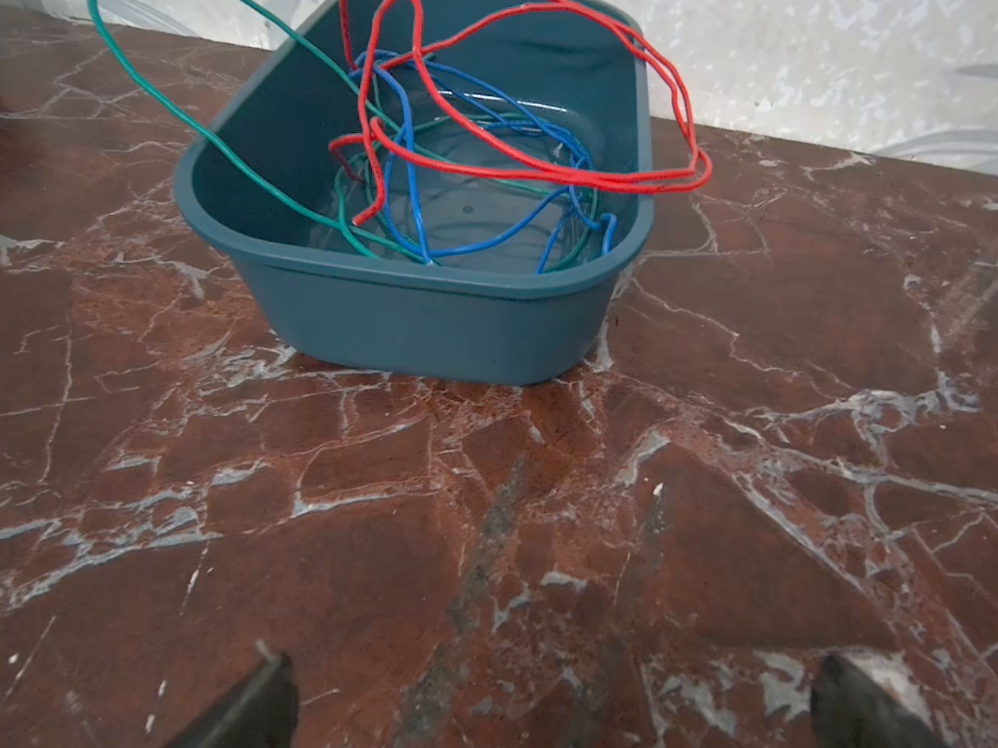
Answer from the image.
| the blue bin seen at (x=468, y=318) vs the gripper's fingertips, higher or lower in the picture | higher |
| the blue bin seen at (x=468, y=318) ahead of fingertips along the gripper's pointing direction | 10.5 cm |
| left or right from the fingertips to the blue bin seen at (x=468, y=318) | left |
